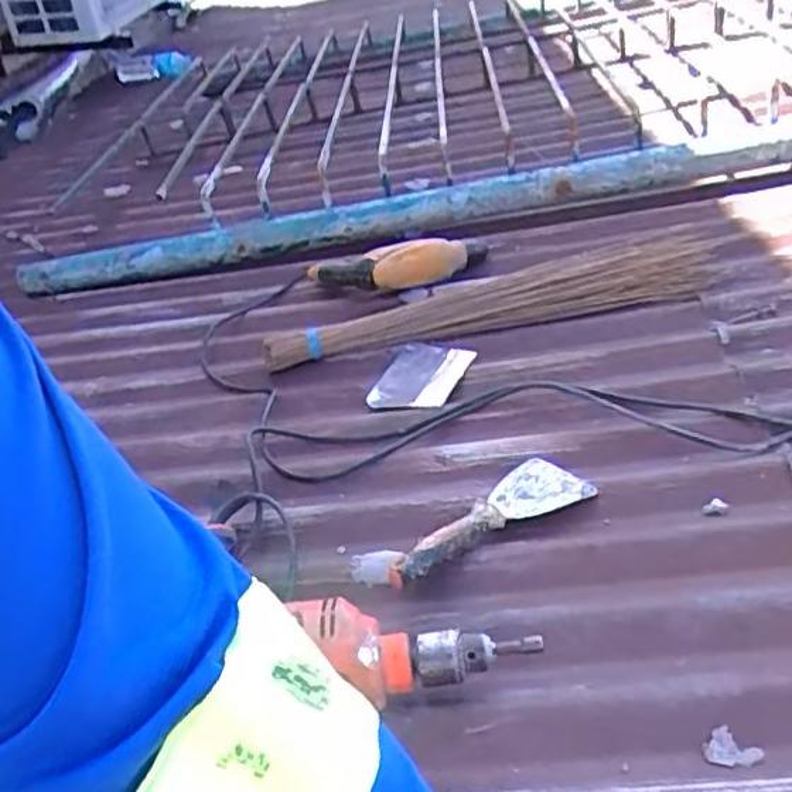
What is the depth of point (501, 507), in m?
0.723
